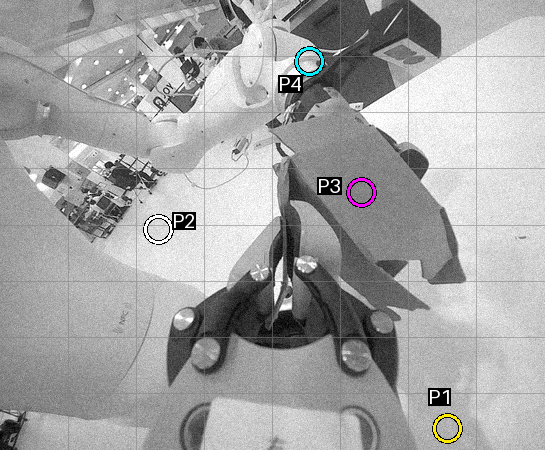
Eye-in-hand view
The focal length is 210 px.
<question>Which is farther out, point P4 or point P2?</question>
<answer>The farther one is point P2.</answer>
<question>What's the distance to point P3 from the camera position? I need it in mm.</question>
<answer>Roughly 119 mm from the viewpoint.</answer>
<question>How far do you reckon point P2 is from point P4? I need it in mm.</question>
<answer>Around 3356 mm.</answer>
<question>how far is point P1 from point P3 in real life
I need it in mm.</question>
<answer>Looks like 291 mm.</answer>
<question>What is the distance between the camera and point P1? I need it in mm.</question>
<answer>Roughly 199 mm.</answer>
